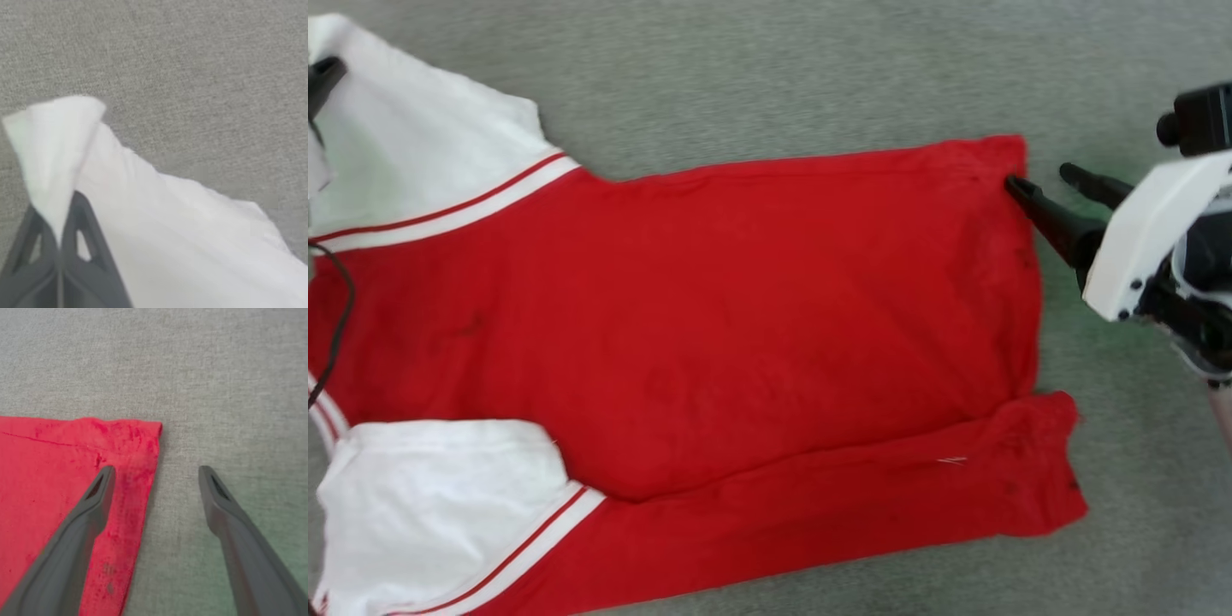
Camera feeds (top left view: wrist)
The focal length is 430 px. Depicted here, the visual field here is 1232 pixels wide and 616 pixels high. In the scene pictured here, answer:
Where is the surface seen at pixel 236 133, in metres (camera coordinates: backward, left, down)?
(-0.216, -0.039, -0.010)

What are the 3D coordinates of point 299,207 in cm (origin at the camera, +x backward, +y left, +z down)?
(-21.0, -6.6, 2.5)

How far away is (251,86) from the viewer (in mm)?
230

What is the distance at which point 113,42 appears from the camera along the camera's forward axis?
21.7 cm

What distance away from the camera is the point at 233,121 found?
219 mm

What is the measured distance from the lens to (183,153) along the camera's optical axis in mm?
203

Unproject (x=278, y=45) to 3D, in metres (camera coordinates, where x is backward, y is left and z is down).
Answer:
(-0.248, -0.066, -0.058)

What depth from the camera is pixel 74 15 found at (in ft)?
0.72

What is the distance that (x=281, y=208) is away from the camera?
0.679ft

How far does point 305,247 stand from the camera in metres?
0.20

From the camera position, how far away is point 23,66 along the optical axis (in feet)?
0.65

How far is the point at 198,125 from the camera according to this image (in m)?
0.21
